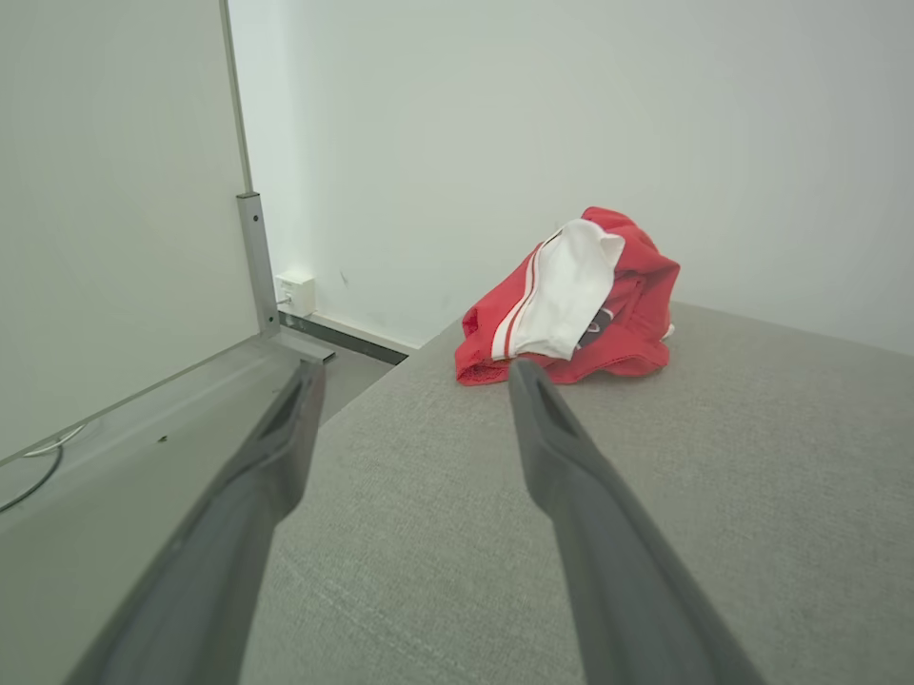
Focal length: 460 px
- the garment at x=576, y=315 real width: 6.1 in
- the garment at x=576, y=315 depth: 12.7 in
